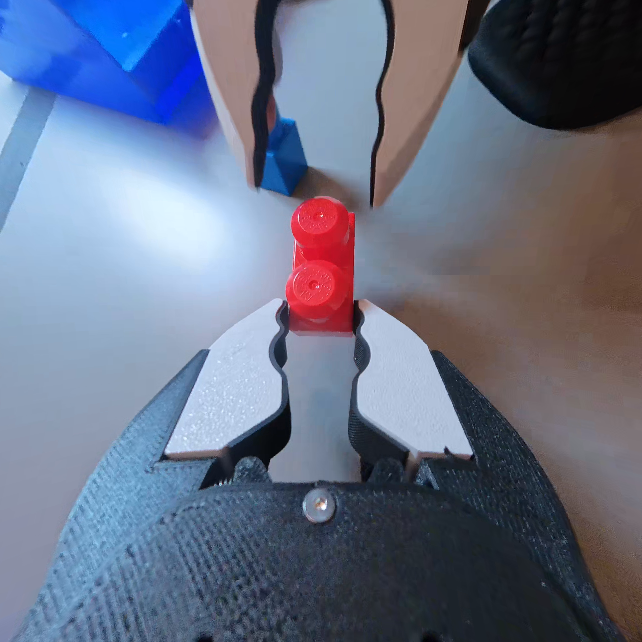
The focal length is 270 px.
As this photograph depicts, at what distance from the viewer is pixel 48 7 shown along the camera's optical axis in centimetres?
17.0

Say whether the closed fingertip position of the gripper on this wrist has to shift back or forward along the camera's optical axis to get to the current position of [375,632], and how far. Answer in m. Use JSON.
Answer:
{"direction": "back", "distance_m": 0.108}

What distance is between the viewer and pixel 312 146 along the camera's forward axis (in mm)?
219

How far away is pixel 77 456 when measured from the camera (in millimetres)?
187

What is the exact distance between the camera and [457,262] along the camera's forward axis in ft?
0.572

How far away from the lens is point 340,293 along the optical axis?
112mm

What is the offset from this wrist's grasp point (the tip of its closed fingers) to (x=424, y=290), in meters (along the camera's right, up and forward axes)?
(0.067, 0.011, 0.029)

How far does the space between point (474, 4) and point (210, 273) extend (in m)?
0.190

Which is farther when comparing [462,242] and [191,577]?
[462,242]

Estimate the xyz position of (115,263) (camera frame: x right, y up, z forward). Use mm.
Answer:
(-172, 48, 225)

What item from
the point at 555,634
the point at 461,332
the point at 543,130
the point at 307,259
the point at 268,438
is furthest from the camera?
the point at 543,130

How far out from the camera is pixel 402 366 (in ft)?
0.287

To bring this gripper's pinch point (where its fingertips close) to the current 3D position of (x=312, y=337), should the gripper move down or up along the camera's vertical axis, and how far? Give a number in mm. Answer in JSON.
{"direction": "down", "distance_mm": 20}

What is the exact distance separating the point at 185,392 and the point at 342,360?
10.8 cm

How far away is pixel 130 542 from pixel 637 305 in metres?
0.237

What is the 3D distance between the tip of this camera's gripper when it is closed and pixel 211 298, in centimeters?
9.9

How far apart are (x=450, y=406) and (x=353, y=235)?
9.1cm

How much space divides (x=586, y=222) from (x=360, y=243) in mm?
138

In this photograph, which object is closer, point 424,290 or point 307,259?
point 307,259

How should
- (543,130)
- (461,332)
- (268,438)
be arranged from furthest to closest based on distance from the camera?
1. (543,130)
2. (461,332)
3. (268,438)

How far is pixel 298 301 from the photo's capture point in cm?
11.2

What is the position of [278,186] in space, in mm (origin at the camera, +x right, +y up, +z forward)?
(-32, 102, 205)

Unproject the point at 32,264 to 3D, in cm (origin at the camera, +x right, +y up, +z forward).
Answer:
(-25.8, 5.0, 24.1)

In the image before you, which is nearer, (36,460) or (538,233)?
(538,233)

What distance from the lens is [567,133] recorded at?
0.183m

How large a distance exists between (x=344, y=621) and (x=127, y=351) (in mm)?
222

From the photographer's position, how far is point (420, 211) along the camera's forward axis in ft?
0.617
